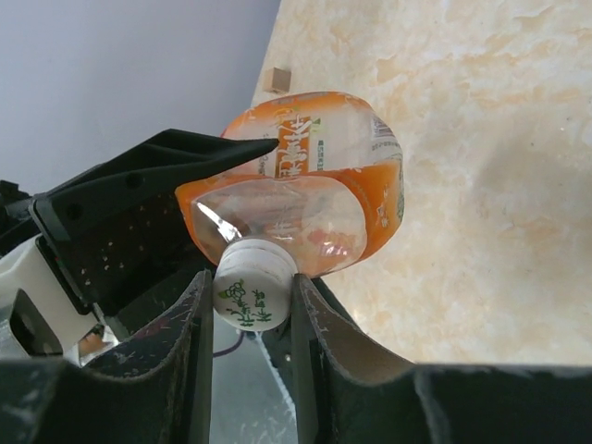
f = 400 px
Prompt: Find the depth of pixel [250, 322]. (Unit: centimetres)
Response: Estimated at 13.9 centimetres.

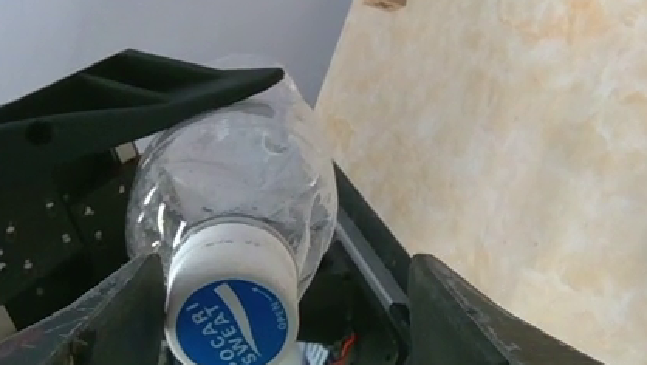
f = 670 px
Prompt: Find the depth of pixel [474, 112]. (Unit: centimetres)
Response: Estimated at 49.1 centimetres.

